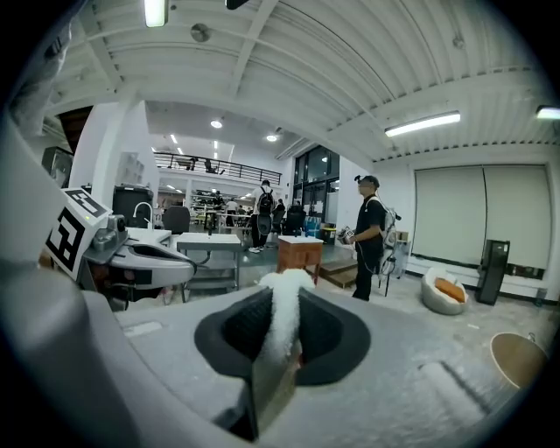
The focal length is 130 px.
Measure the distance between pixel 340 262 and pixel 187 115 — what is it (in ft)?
27.09

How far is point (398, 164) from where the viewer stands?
9.019 feet

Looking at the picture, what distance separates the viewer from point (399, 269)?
2.27 meters

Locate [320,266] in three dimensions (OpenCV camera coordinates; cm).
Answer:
(74.1, 93.4, 248.1)

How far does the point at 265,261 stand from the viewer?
228.1cm

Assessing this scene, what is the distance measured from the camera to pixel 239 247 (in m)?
1.46

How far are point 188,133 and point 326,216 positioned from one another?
28.250 ft

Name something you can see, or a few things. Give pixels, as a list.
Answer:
- towel [283, 319]

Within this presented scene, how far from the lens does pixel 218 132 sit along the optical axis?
6.07m

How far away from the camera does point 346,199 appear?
431.5 centimetres

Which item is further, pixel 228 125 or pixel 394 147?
pixel 228 125

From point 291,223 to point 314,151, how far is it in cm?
474.7

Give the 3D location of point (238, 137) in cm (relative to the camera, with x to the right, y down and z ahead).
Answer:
(-255.0, -464.6, 667.3)

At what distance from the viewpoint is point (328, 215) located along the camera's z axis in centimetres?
540.8

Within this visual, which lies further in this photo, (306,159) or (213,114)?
(306,159)

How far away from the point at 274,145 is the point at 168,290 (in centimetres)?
822.3

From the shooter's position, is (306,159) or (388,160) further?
(306,159)

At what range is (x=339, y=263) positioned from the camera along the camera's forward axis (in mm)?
2652
